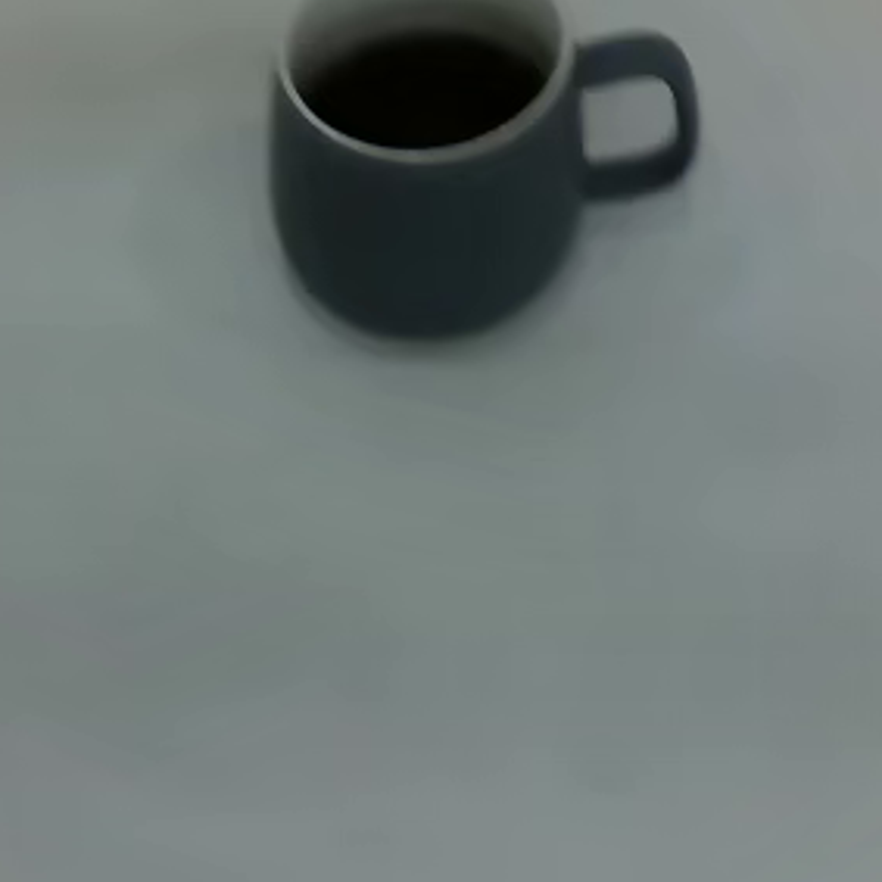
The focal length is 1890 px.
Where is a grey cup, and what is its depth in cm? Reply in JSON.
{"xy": [419, 244], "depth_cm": 54.3}
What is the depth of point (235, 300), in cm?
59.4
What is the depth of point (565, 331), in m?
0.584
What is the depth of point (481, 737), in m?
0.520
